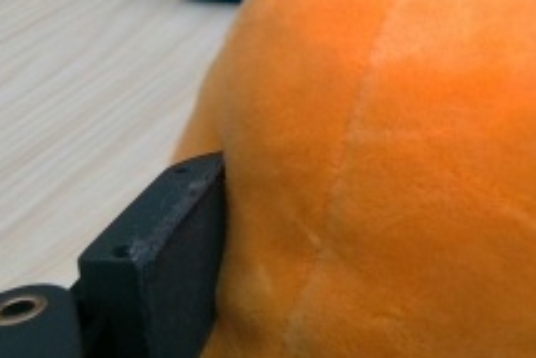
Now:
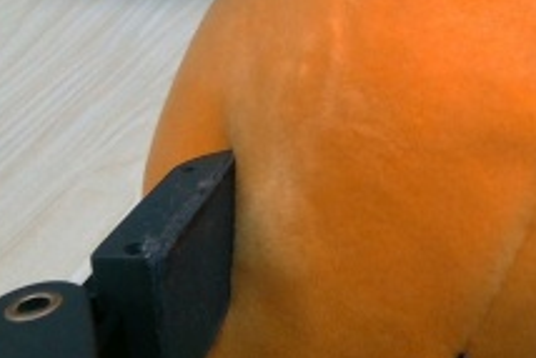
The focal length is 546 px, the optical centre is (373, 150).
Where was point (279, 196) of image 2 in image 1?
moved
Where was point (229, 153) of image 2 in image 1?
on the gripper
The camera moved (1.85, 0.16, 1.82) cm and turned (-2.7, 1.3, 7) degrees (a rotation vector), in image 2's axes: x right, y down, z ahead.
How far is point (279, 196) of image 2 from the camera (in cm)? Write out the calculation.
Match in image 1: it moved, so can't triangulate
Depth by eye ~ 7.6 cm
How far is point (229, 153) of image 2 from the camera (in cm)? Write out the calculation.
Match in image 1: it moves with the camera, so can't triangulate
Depth by eye ~ 8.6 cm
